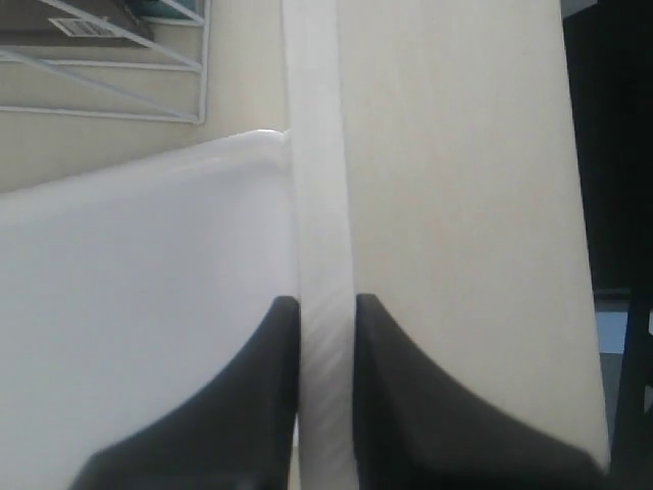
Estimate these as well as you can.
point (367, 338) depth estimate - 9.4 centimeters.
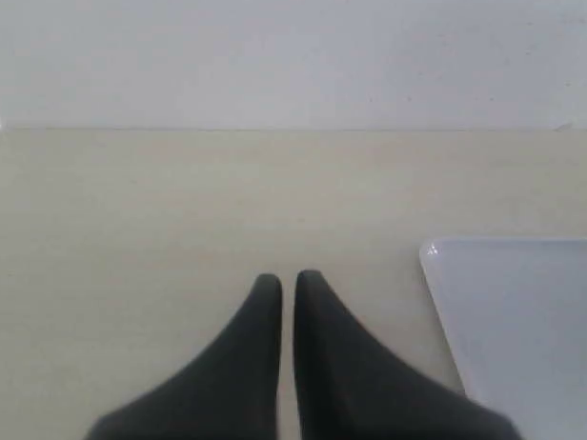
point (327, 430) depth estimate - 6.4 centimeters.
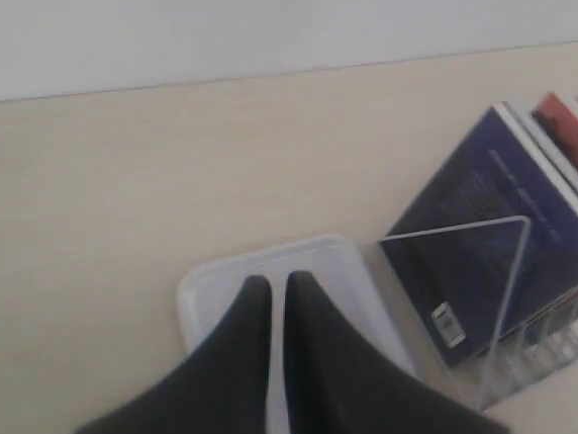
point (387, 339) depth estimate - 49.7 centimeters.
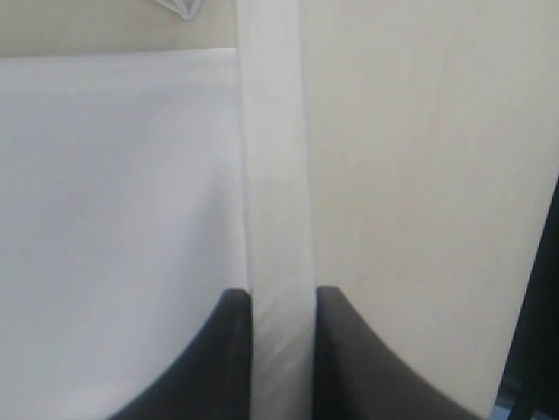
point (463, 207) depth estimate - 34.3 centimeters.
